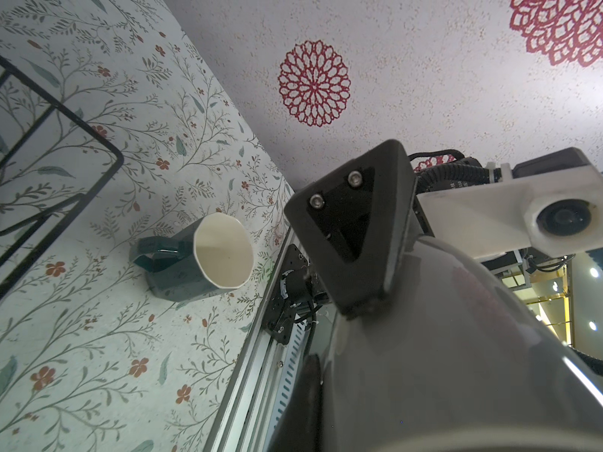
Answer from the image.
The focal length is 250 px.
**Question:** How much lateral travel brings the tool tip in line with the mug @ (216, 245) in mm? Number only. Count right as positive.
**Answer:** -144

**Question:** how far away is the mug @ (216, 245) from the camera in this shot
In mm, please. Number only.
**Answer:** 326

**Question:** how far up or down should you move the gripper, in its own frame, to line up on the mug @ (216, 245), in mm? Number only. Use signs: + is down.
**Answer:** 82

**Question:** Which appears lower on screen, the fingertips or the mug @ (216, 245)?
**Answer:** the fingertips

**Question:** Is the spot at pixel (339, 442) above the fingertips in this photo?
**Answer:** no

